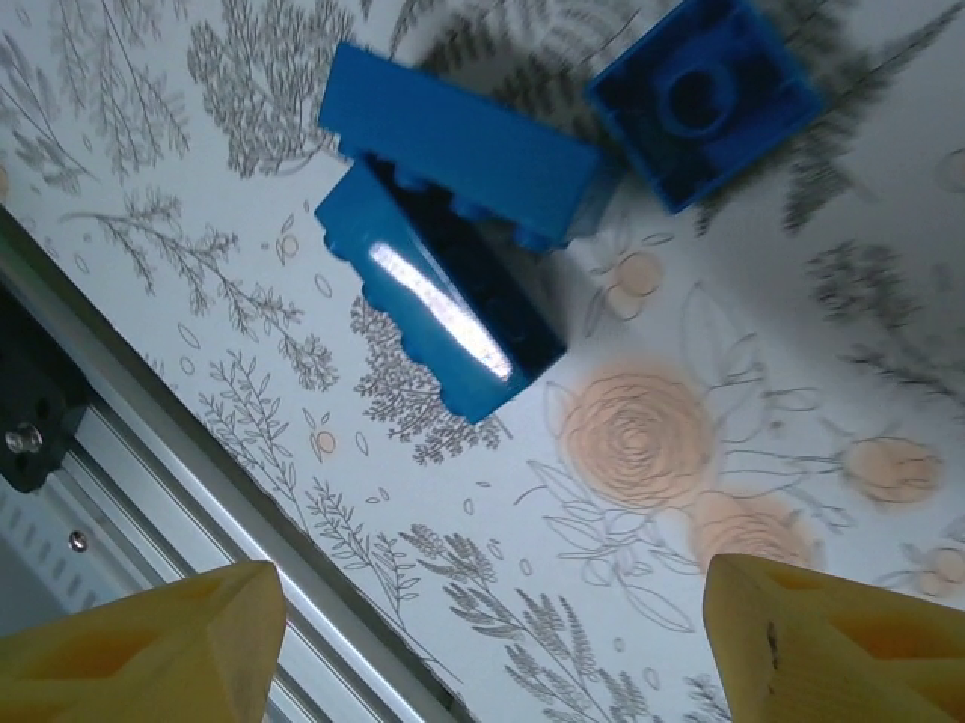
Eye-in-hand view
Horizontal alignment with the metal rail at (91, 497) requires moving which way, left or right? Left
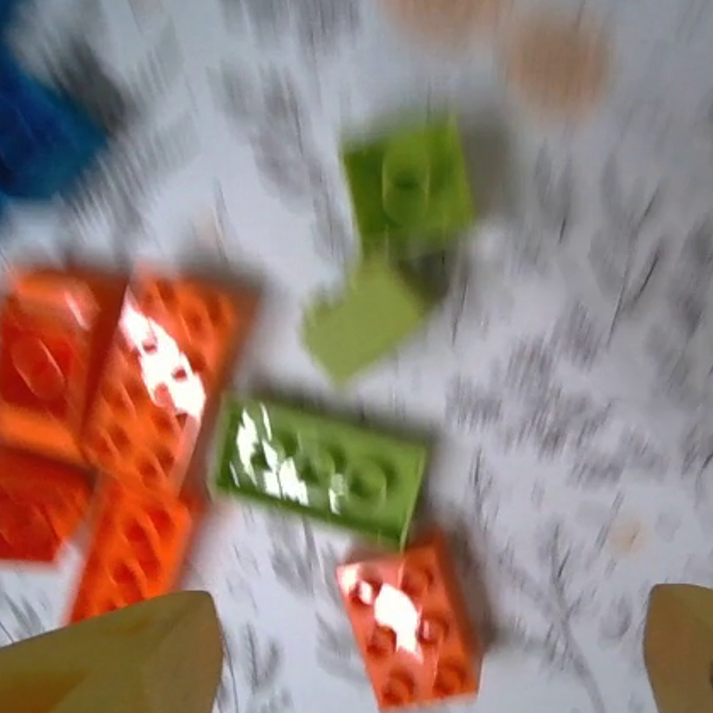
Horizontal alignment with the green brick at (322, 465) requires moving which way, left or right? Left
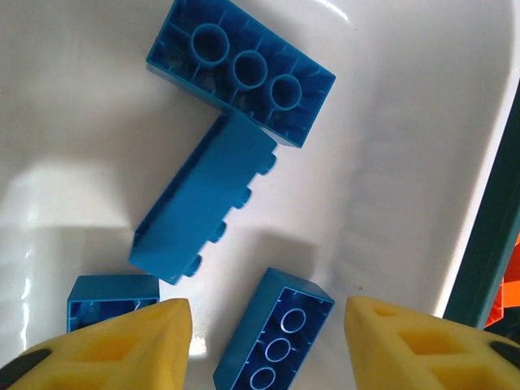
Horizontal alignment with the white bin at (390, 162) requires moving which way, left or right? Right
